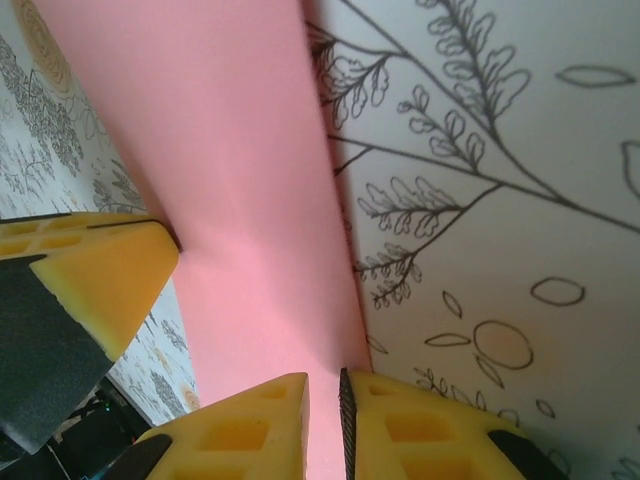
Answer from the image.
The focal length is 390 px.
Prompt: For this image, determine the depth of the spot at pixel column 145, row 113. Measure in millimeters. Answer in a sentence.
Response: Along the camera's viewing axis, the spot at pixel column 145, row 113 is 105 mm out.

Prompt: From the camera, how far is the spot at pixel column 449, row 344? Measure in millimeters. Answer in a sentence.
Response: The camera sees the spot at pixel column 449, row 344 at a depth of 68 mm.

Prompt: Tell me how far it is between the spot at pixel column 97, row 39 and the spot at pixel column 30, row 320. Measure in millimeters. Answer in a sentence.
Response: The real-world distance between the spot at pixel column 97, row 39 and the spot at pixel column 30, row 320 is approximately 76 mm.

Prompt: Please tell me the depth of the spot at pixel column 30, row 320 as seen from the camera. Measure in millimeters. Answer in a sentence.
Response: The spot at pixel column 30, row 320 is at a depth of 96 mm.

